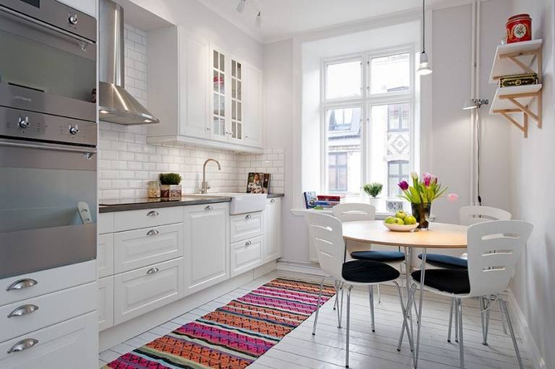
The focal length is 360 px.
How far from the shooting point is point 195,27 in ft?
11.2

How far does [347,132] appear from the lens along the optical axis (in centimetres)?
458

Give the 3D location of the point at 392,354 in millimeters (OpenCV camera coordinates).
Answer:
(743, 1100, 2293)

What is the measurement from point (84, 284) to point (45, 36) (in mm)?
1206

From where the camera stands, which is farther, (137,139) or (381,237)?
(137,139)

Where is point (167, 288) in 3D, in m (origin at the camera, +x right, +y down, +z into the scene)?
(-0.84, 0.79, 2.71)

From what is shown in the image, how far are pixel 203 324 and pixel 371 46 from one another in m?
3.62

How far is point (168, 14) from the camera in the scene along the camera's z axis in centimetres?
308

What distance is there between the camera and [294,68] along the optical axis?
14.3 ft

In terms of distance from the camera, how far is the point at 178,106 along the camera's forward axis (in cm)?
315

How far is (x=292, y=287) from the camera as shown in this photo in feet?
12.2

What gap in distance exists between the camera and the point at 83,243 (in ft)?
5.86

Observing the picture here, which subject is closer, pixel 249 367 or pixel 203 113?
pixel 249 367

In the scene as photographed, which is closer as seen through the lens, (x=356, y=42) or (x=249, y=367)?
(x=249, y=367)

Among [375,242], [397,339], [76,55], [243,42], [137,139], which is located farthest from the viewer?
[243,42]

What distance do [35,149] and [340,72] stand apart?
3.85 meters

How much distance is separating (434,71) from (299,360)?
10.0 feet

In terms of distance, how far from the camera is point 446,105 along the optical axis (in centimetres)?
361

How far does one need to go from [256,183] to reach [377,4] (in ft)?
7.75

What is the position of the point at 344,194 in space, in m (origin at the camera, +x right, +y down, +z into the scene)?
(0.86, 0.13, 4.55)

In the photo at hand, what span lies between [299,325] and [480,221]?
1706 mm

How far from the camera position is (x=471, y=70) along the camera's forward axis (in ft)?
11.5

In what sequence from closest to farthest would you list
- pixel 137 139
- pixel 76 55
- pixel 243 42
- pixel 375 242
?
pixel 76 55 → pixel 375 242 → pixel 137 139 → pixel 243 42
